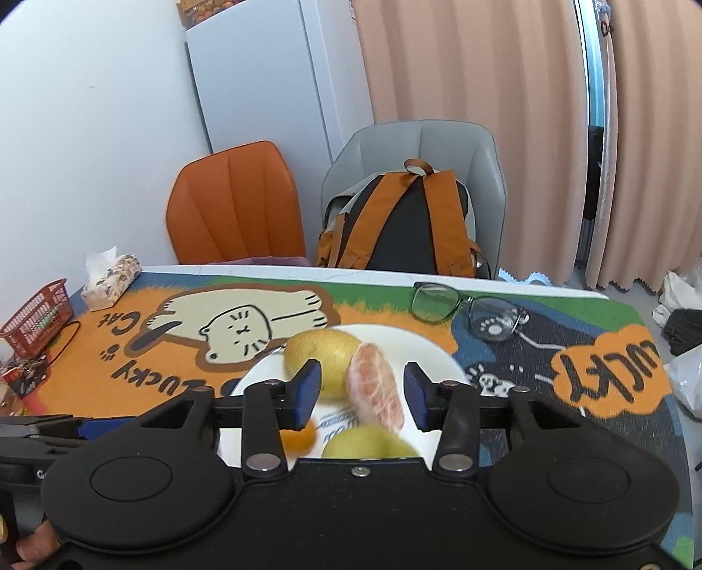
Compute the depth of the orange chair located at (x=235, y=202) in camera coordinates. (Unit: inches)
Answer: 40.9in
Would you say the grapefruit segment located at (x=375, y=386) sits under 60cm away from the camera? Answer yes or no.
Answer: yes
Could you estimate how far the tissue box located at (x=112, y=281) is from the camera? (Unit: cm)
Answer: 52.8cm
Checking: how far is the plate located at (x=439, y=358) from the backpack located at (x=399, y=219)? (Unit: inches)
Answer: 17.4in
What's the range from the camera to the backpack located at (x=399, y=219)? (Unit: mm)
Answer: 661mm
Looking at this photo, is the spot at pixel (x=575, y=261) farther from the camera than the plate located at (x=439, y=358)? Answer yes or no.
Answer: yes
